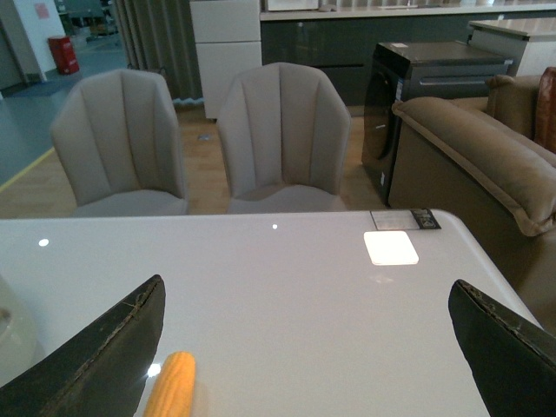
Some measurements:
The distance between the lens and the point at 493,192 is 1.056 m.
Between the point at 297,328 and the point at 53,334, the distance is 0.361 m.
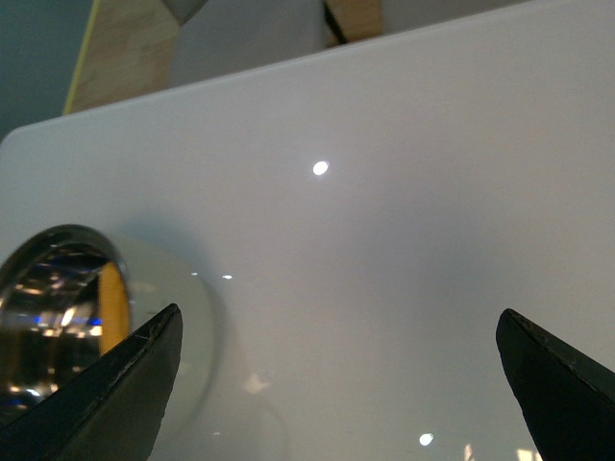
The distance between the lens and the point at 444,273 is 0.377 m.
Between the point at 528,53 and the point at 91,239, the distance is 0.506 m.
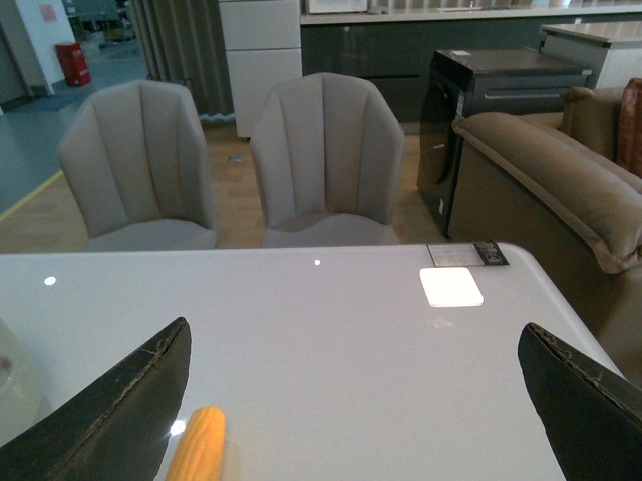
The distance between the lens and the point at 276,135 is 1.166 m.
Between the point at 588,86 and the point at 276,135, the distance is 1.417 m.
